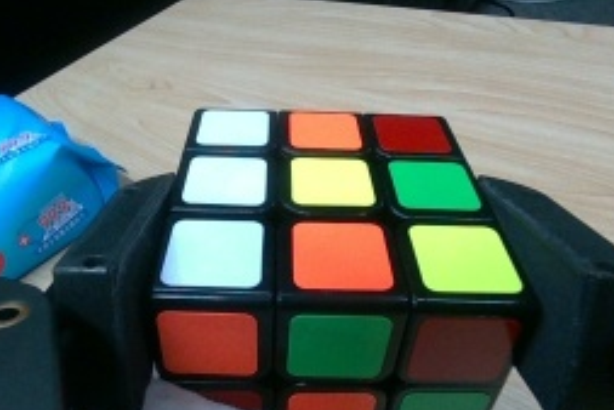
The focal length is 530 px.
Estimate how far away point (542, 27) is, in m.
0.416
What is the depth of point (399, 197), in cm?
8.2
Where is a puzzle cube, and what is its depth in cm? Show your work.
Pixel: (328, 265)
Edges: (162, 252), (526, 322)
Apparent size = sqrt((526 - 162)^2 + (322 - 252)^2) = 371 px
True size ≈ 5.0 cm
Distance from the camera = focal length * true size / apparent size = 530 * 5.0 / 371 = 7.1 cm
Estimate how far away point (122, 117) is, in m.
0.446
